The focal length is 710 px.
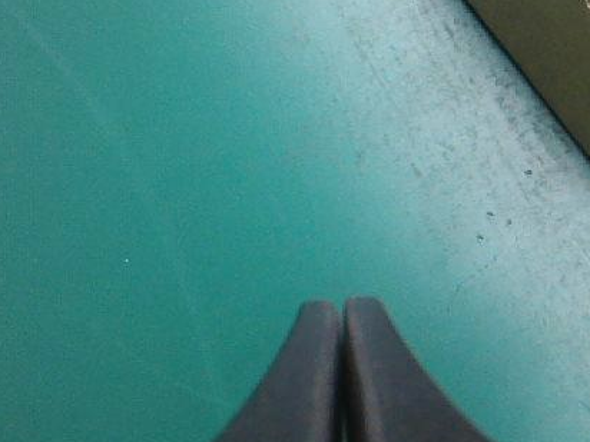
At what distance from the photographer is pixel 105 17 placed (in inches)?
17.56

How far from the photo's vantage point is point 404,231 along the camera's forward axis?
14.93 inches

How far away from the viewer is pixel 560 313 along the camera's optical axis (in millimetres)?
353

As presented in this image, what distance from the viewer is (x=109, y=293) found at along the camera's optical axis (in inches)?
16.65

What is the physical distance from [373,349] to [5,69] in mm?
430

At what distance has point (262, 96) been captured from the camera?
0.41 meters

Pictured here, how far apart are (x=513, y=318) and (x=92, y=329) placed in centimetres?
23.6

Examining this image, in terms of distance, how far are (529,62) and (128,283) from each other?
25.5 cm

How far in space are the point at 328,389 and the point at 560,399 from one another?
296mm

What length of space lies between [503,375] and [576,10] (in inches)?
7.13

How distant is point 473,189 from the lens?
372 mm

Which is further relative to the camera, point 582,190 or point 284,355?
point 582,190

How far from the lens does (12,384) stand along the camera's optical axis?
1.420 ft

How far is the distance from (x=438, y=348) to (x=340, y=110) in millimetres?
140

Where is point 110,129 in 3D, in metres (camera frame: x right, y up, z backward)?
(-0.112, 0.056, -0.436)

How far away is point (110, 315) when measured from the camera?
42.1cm

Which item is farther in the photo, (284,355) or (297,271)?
(297,271)

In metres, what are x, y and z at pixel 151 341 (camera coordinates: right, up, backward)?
(-0.081, -0.067, -0.413)

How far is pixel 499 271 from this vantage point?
14.32 inches

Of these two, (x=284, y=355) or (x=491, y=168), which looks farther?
(x=491, y=168)

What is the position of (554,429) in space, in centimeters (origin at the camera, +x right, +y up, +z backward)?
(12.6, -10.1, -34.8)
